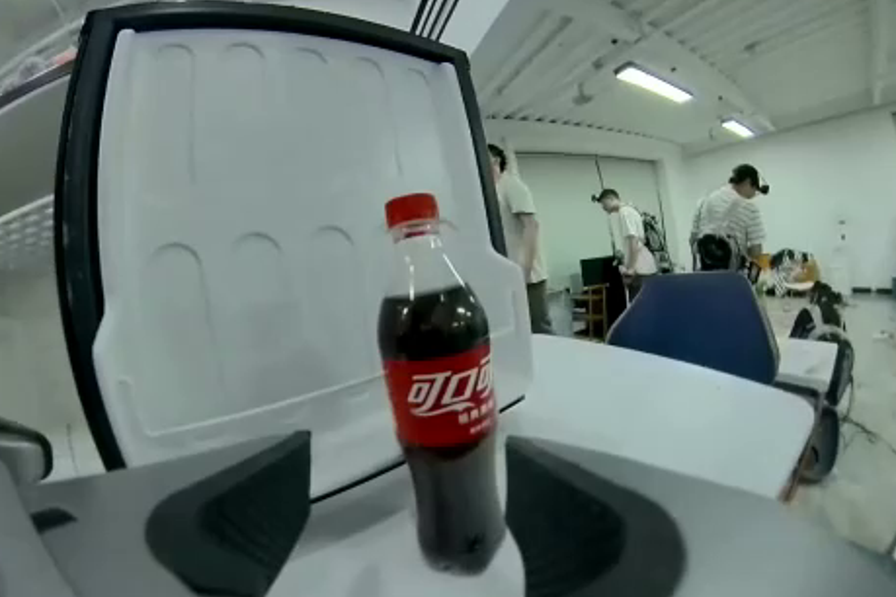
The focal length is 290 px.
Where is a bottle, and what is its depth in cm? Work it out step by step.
Pixel: (434, 324)
Opposite edges: (390, 390), (490, 379)
Span in pixels = √((490 − 390)² + (390 − 379)²) = 101 px
Physical span ≈ 5.2 cm
Depth = focal length × physical span ÷ span in pixels = 290 × 5.2 ÷ 101 = 14.9 cm
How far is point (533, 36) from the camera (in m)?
1.675
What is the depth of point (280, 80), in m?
0.211
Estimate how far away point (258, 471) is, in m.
0.064
